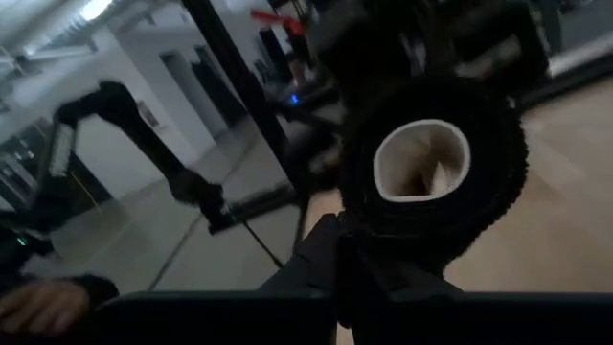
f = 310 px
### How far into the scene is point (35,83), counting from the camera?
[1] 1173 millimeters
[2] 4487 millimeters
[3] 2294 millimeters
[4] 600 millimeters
[2] 4487 millimeters

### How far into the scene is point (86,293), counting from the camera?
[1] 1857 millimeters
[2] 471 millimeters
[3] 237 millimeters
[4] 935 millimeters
[2] 471 millimeters

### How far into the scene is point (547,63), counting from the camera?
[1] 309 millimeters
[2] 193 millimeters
[2] 193 millimeters

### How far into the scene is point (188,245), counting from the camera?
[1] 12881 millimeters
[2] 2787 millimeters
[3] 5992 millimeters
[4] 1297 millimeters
[2] 2787 millimeters

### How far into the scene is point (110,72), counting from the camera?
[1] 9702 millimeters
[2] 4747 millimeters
[2] 4747 millimeters

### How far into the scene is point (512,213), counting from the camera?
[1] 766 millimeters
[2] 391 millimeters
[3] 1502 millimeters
[2] 391 millimeters

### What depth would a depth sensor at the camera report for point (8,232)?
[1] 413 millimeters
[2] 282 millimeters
[1] 413 millimeters

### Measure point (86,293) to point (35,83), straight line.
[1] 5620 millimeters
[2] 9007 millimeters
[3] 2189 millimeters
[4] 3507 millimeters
[1] 5620 millimeters

